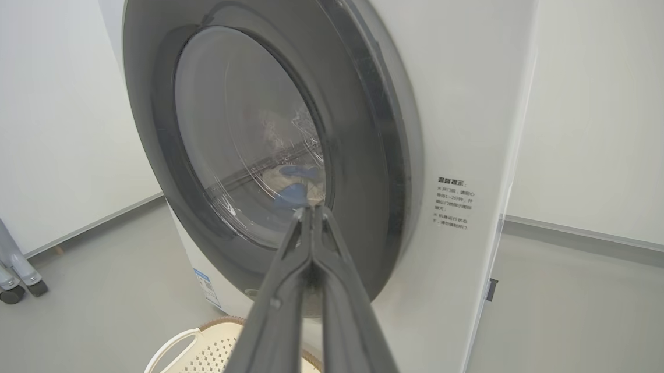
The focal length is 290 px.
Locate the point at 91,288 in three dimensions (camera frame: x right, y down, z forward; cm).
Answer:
(-73.7, 31.4, 84.5)

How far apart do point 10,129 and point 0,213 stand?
27.2 cm

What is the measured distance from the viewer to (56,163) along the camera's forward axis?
92.5cm

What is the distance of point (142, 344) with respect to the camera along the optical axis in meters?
0.665

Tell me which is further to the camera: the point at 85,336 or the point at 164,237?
the point at 164,237

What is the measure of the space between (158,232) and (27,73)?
66.2cm

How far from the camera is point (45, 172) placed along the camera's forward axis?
904mm

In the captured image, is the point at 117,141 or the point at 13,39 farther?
the point at 117,141

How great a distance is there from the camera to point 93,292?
826 mm

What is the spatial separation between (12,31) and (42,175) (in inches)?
17.66

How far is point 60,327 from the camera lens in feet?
2.348

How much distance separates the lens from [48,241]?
0.960 m

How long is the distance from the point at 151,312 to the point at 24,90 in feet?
2.573

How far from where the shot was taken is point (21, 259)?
860 millimetres

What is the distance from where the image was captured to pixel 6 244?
841 mm

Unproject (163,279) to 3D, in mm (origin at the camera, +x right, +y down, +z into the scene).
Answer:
(-517, 286, 868)

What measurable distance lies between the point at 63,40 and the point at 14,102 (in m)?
0.243

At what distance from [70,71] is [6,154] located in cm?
32.8

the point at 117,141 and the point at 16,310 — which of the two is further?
the point at 117,141

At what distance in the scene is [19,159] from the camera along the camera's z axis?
32.95 inches

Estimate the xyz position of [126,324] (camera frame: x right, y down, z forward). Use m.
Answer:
(-0.529, 0.357, 0.721)
